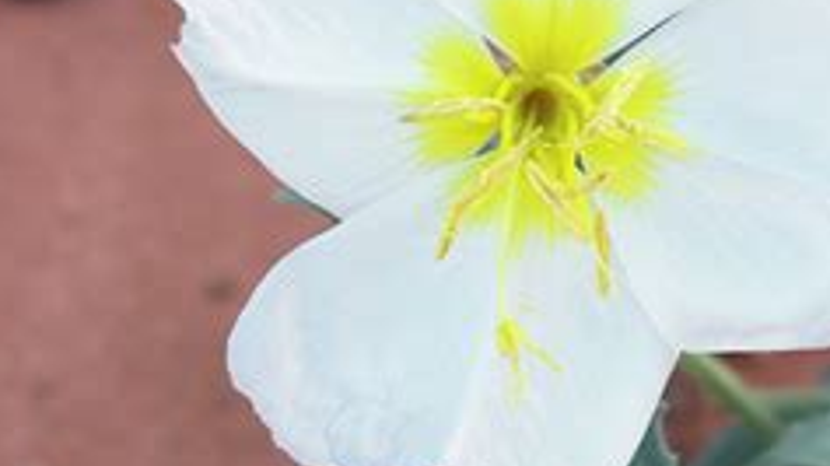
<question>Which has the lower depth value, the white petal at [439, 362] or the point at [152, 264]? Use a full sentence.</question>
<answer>In this photo, of the white petal at [439, 362] and the point at [152, 264], the one closer to the camera is the white petal at [439, 362].</answer>
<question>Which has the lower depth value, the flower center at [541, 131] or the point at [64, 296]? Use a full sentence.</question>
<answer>In this photo, of the flower center at [541, 131] and the point at [64, 296], the one closer to the camera is the flower center at [541, 131].</answer>
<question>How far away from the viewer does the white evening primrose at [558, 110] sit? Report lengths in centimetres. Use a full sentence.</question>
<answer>Seen from the camera, the white evening primrose at [558, 110] lies at a depth of 22.5 cm.</answer>
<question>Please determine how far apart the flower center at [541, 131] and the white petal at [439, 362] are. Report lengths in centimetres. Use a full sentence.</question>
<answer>A straight line from the flower center at [541, 131] to the white petal at [439, 362] would be 2.3 cm long.</answer>
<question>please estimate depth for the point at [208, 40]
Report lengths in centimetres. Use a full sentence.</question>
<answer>The distance between the lens and the point at [208, 40] is 20.5 cm.</answer>
